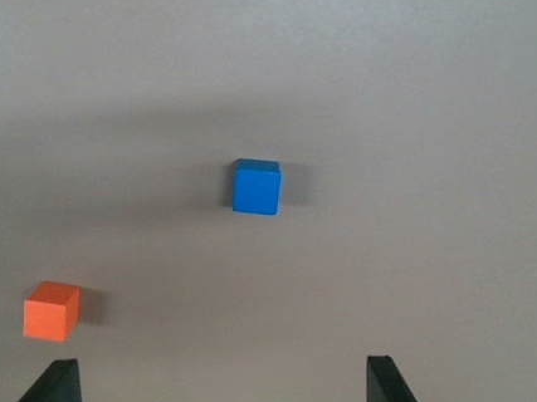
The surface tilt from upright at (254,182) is 85 degrees.
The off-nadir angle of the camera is 18 degrees.
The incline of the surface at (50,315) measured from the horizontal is 5 degrees.
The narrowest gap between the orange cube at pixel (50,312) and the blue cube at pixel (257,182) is 22.9 centimetres.
